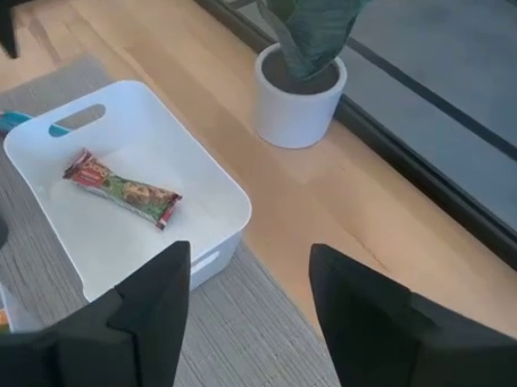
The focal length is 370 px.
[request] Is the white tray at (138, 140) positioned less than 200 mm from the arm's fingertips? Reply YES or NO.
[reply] NO
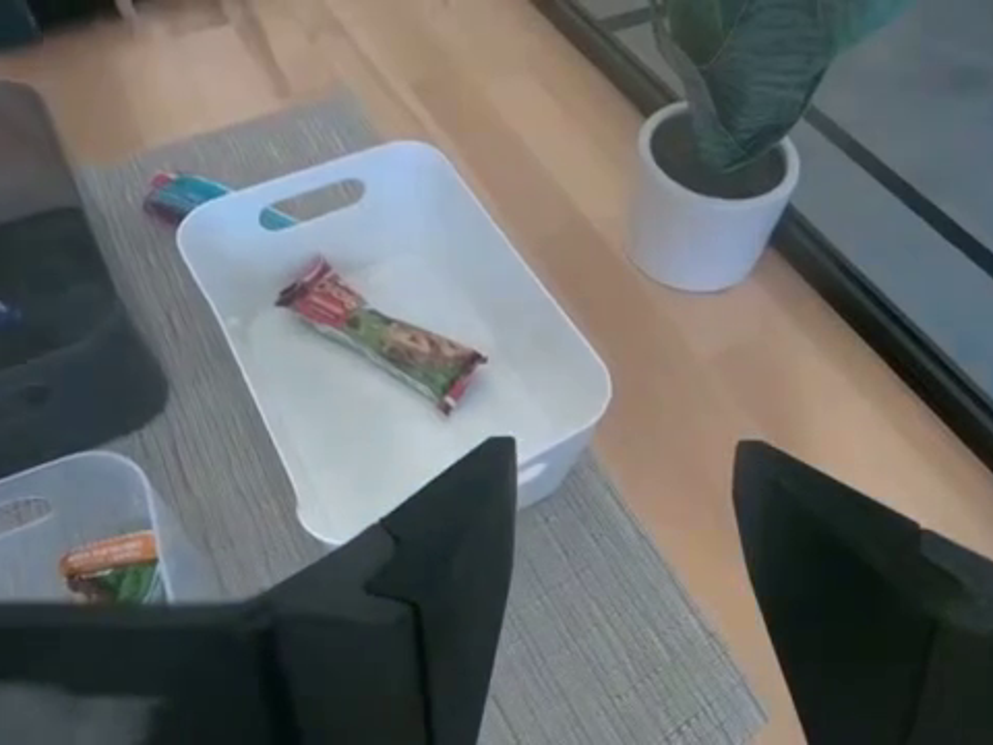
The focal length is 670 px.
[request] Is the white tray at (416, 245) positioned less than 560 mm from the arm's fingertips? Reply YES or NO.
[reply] YES
